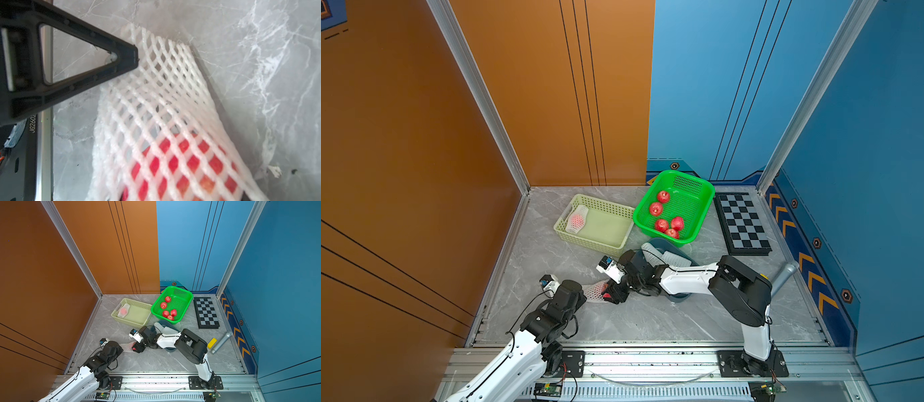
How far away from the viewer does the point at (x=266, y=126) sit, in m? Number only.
0.115
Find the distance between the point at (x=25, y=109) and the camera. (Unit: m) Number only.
0.104
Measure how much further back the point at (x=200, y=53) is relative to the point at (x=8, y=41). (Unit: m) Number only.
0.064
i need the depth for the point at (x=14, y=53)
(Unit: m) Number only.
0.097
